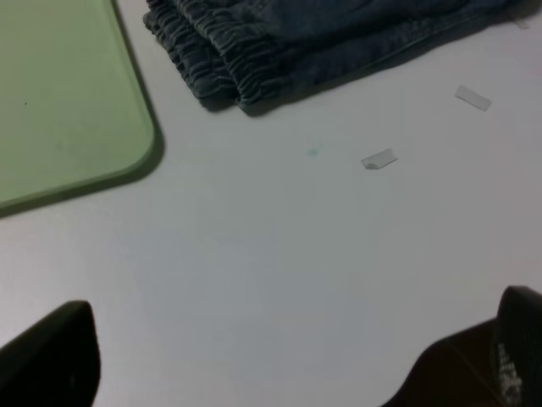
> What is the Euclidean distance from the gripper fingertips to the waistband at (x=228, y=69), in inches?
10.5
